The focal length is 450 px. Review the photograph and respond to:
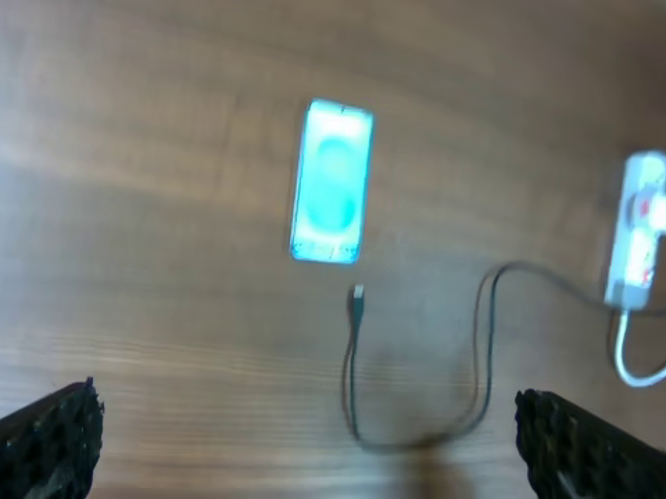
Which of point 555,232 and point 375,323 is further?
point 555,232

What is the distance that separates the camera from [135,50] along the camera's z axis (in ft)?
1.190

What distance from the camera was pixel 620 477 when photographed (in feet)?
0.230

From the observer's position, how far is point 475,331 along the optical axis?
0.518m

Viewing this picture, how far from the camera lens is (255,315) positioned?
1.354 feet

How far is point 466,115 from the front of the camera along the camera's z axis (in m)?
0.501

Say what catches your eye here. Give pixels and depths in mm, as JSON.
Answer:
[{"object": "phone", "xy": [332, 183], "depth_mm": 433}]

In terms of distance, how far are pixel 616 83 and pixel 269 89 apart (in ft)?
1.561

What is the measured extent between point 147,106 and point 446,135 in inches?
11.90

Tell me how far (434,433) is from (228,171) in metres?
0.358

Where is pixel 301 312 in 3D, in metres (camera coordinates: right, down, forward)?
(-0.030, 0.060, 0.431)

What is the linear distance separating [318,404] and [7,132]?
0.353 m

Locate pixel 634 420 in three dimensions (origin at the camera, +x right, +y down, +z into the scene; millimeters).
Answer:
(427, 243, 643)

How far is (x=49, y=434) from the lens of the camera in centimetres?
7.5

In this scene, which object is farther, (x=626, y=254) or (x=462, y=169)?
(x=626, y=254)

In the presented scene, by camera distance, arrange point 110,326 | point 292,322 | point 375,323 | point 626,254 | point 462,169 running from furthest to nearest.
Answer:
point 626,254 → point 462,169 → point 375,323 → point 292,322 → point 110,326

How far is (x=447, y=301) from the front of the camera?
500 mm

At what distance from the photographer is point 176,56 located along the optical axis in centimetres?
37.6
